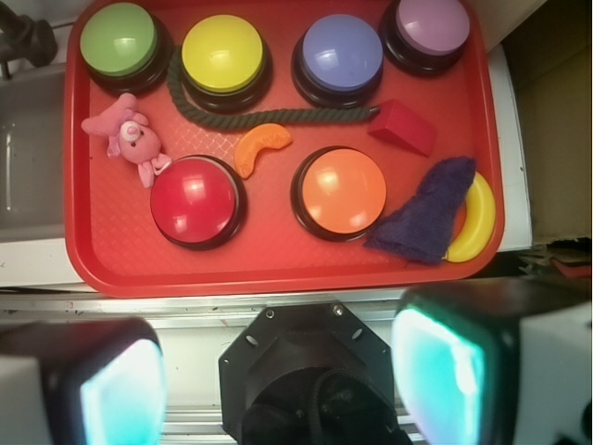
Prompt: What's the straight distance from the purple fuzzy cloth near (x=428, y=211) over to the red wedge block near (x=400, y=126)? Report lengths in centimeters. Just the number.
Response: 8.1

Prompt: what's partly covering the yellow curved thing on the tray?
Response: a dark navy cloth is lying over part of it.

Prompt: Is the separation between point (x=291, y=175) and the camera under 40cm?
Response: Yes

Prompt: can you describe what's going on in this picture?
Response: a red tray holds several round, colorful push buttons with black bases, along with a pink stuffed toy, a dark rope, a navy cloth and a few small colored pieces. part of a metal sink shows at the left, and a black mount with two glowing gripper fingers is at the bottom.

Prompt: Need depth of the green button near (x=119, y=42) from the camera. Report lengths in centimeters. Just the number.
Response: 25.3

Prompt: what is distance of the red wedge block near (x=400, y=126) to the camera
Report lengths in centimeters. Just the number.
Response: 27.2

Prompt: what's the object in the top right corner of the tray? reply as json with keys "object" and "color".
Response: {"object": "round push button", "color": "purple"}

